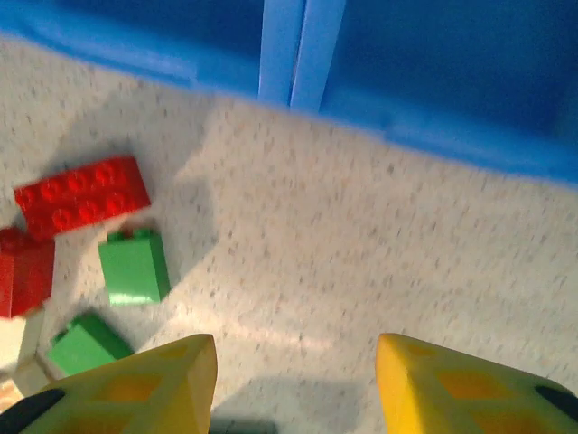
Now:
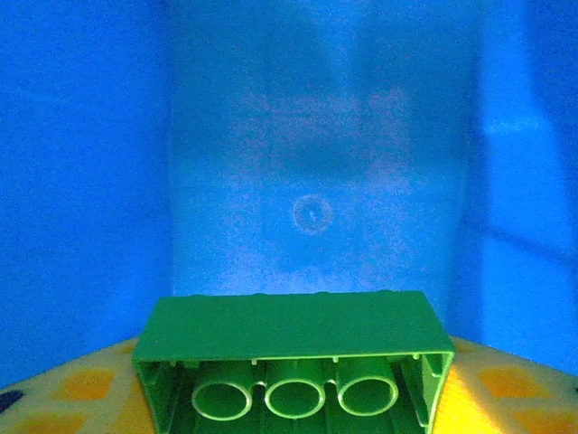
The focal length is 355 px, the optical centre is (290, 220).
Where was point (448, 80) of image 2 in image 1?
out of view
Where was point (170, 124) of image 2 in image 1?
out of view
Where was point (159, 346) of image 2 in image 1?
on the gripper
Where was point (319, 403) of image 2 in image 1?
out of view
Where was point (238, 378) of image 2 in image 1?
out of view
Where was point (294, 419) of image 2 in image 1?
out of view
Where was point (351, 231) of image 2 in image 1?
out of view
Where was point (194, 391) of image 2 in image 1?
moved
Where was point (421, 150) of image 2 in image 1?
out of view
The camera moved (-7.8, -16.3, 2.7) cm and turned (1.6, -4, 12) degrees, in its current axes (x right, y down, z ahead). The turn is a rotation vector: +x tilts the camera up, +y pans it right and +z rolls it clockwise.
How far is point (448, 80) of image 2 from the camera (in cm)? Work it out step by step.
Same point in image 1: out of view, so can't triangulate
Depth: about 14.1 cm
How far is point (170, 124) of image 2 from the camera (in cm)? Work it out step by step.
Same point in image 1: out of view, so can't triangulate
Depth: about 15.0 cm
